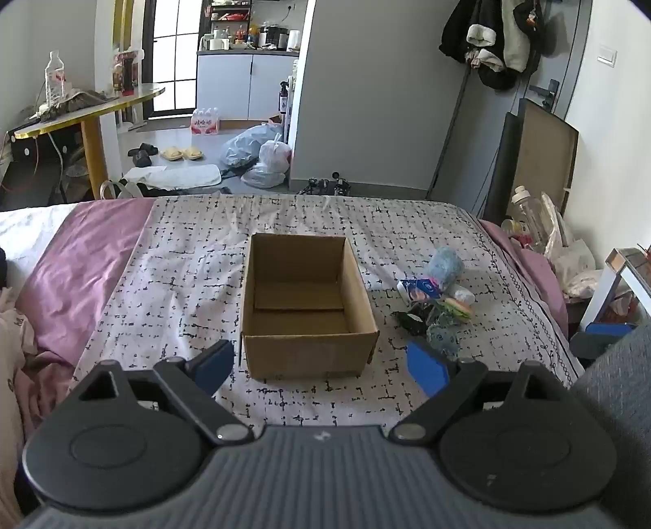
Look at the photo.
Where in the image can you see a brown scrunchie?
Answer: The camera can't see the brown scrunchie from here.
Find a patterned bedspread and give the pixel.
Answer: (182,285)
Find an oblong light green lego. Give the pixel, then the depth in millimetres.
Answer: I can't answer that: there isn't an oblong light green lego in the photo.
Give the pixel coordinates of a yellow table.
Answer: (86,110)
Is the distance from the camera to point (361,49) greater than the distance to point (348,353)? Yes or no?
Answer: Yes
